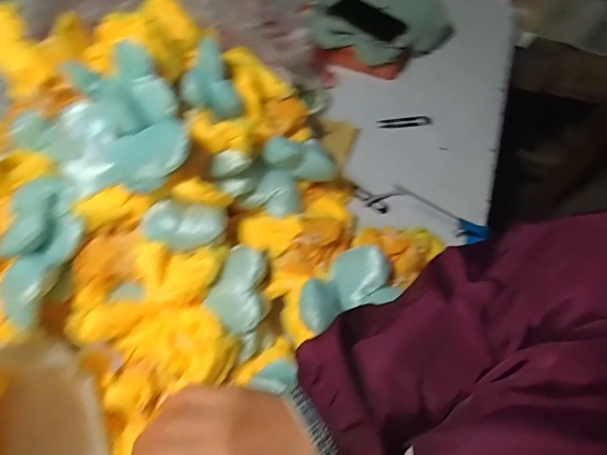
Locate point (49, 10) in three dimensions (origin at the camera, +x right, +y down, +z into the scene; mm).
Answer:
(-454, -391, 814)

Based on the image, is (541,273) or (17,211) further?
(17,211)

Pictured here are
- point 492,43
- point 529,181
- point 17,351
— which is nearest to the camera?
point 17,351

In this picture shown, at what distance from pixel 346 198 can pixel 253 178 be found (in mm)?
188

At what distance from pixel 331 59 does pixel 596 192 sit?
1.113m

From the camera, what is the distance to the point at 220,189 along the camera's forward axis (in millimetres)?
600

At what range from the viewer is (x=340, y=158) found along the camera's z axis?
0.800 meters

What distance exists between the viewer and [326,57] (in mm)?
885

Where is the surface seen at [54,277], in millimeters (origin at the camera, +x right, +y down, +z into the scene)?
(-291, 58, 544)

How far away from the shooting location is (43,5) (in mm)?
820

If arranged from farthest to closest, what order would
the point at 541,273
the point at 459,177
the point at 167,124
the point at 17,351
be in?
1. the point at 459,177
2. the point at 167,124
3. the point at 17,351
4. the point at 541,273

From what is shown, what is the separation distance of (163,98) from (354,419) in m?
0.444

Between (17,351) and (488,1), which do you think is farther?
(488,1)

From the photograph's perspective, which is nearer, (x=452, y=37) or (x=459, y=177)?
(x=459, y=177)

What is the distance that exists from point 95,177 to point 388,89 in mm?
567

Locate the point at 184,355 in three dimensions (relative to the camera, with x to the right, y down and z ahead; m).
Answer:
(-0.141, 0.154, 0.545)

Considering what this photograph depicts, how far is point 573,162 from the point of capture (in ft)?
4.483

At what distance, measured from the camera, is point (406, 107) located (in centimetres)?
83.3

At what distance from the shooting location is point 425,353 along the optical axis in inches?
12.75

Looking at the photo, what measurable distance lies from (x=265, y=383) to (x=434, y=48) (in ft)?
2.408

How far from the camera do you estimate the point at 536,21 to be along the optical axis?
100.1 centimetres

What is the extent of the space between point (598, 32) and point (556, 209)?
714 mm

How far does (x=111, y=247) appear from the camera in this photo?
580 millimetres
